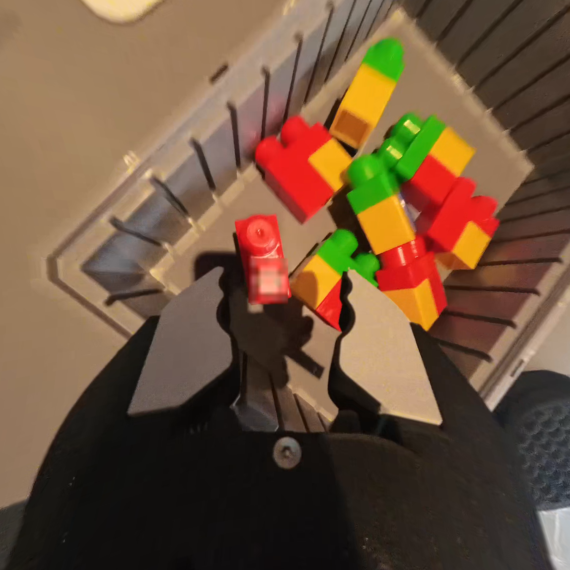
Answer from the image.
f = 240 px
How far are the single red block @ [262, 243] and the grey ribbed bin @ [172, 197] from each other? Reply in plain English.
In the real scene, the single red block @ [262, 243] and the grey ribbed bin @ [172, 197] are separated by 2.8 in, point to point.
whether the single red block @ [262, 243] is farther from the viewer than the spot at pixel [459, 211]
Answer yes or no.
no
Where along the depth axis is the grey ribbed bin @ [172, 197], counting from the camera? Reply in plain English.
The grey ribbed bin @ [172, 197] has a depth from the camera of 6.5 in.
Of the spot at pixel [361, 280] and the spot at pixel [495, 34], which has the smaller depth? Reply in plain English.
Between the spot at pixel [361, 280] and the spot at pixel [495, 34], the lens is nearest to the spot at pixel [361, 280].
For my depth test, please say which of the spot at pixel [153, 436] and the spot at pixel [139, 325] is the farther object. Reply in plain English.
Of the spot at pixel [153, 436] and the spot at pixel [139, 325], the one sitting further away is the spot at pixel [139, 325].
By what amount is the spot at pixel [5, 23] deeper than the spot at pixel [247, 53]? Reply in plain English.
Relative to the spot at pixel [247, 53], the spot at pixel [5, 23] is further back by 2.5 in.
Judging from the image, how far is the spot at pixel [361, 280] from the spot at pixel [5, 23]? Reply in plain English.
Going straight from the spot at pixel [361, 280] to the spot at pixel [5, 23] covers 14.2 in.
How long would a straight line from the spot at pixel [247, 53] to the spot at pixel [139, 325] be? Reply in plain English.
The distance from the spot at pixel [247, 53] to the spot at pixel [139, 325] is 6.6 in.
